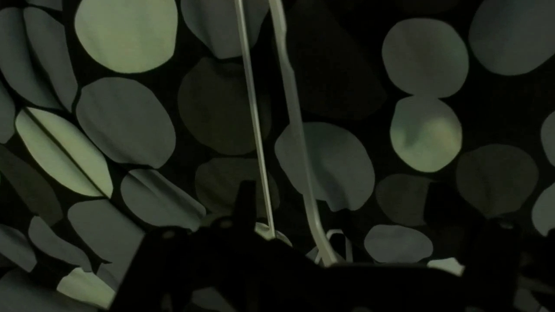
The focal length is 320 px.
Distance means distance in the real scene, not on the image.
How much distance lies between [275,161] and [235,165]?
0.117ft

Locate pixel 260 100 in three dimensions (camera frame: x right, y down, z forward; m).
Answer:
(-0.014, -0.043, 0.238)

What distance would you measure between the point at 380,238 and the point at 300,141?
0.359ft

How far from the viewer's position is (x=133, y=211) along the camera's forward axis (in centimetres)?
30.2

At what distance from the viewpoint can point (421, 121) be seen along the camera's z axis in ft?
0.71

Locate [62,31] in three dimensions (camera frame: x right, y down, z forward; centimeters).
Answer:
(-17.8, -10.3, 26.1)

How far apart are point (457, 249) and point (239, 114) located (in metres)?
0.17

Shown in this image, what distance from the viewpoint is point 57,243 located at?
381mm

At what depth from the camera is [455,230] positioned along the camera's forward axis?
13.4cm

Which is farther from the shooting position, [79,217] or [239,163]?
[79,217]

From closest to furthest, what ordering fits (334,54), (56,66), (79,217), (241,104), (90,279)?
(334,54), (241,104), (56,66), (79,217), (90,279)

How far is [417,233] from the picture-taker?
254mm

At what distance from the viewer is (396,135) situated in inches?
8.72

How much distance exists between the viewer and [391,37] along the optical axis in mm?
205

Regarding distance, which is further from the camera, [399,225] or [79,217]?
[79,217]

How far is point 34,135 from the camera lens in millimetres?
272

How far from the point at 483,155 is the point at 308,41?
0.14m
